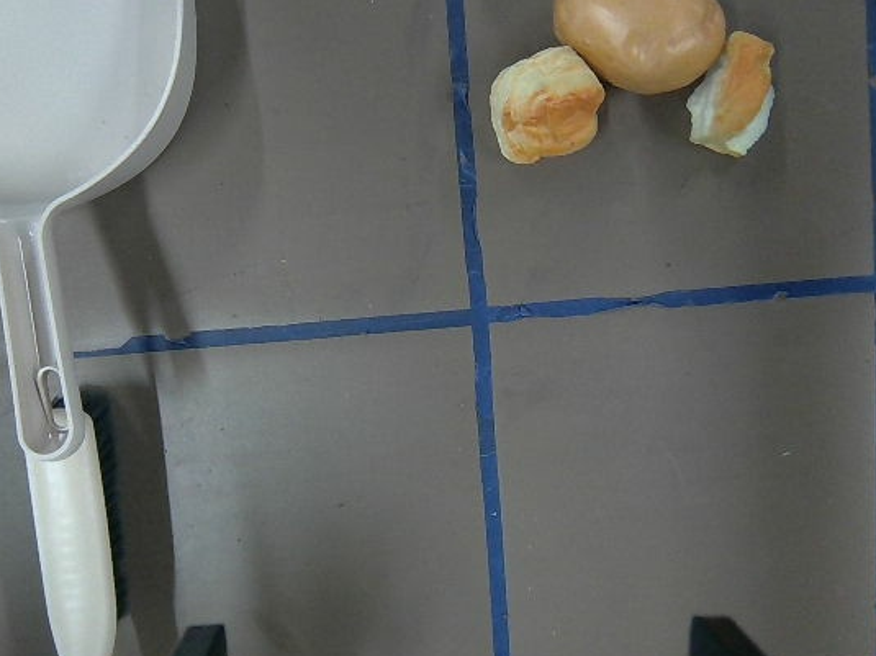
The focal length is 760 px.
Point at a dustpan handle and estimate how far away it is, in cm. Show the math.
Position in the image: (23, 251)
Edges: (14, 222), (57, 459)
Size in pixels = sqrt((57 - 14)**2 + (459 - 222)**2) = 241 px
Real size ~ 12.5 cm
Depth = focal length * real size / size in pixels = 760 * 12.5 / 241 = 39.4 cm
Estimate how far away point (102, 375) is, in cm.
46.6
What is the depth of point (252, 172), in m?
0.450
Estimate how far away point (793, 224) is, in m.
0.443
